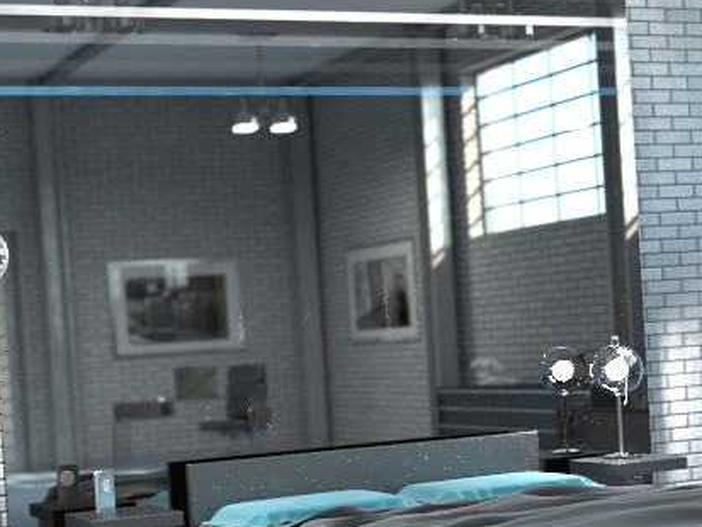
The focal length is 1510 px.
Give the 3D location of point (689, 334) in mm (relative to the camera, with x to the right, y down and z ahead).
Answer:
(1800, 385, 8258)

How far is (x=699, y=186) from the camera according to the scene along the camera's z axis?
8.36 metres

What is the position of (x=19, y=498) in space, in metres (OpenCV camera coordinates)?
(-1.43, 1.02, 6.39)

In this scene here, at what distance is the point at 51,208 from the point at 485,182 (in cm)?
222

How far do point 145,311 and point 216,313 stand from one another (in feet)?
1.13

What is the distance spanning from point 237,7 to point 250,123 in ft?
1.75

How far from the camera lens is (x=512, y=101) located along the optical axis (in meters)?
7.67

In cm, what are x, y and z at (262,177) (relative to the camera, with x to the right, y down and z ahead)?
(-41, -40, 703)

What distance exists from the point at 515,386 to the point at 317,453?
1211 millimetres

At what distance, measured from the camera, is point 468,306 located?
294 inches

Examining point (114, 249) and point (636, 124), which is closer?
point (114, 249)

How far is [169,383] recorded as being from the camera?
22.1ft

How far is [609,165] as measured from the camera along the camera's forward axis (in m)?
7.91

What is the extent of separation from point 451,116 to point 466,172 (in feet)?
0.93

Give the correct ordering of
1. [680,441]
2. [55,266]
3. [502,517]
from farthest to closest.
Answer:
[680,441], [55,266], [502,517]

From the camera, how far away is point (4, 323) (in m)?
6.42

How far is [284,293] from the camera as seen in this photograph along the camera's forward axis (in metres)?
7.03

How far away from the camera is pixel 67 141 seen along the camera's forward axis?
6.61 meters

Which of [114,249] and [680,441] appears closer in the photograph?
[114,249]

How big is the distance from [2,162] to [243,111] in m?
1.17

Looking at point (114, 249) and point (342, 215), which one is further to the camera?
point (342, 215)

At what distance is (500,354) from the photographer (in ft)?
24.7

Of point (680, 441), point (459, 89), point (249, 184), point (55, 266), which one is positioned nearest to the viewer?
point (55, 266)
